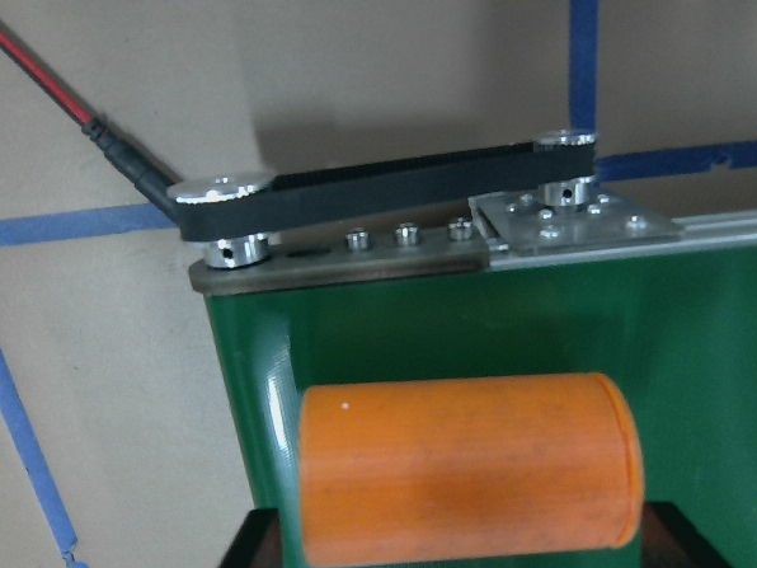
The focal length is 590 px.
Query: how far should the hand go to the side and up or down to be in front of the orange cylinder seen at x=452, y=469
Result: That's 2mm left and 18mm up.
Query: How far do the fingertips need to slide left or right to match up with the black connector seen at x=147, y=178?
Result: Roughly 105mm left for the black connector seen at x=147, y=178.
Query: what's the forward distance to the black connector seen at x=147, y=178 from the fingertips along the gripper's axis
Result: 58mm from the fingertips.
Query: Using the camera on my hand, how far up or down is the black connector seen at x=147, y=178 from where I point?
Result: Just 97mm up.
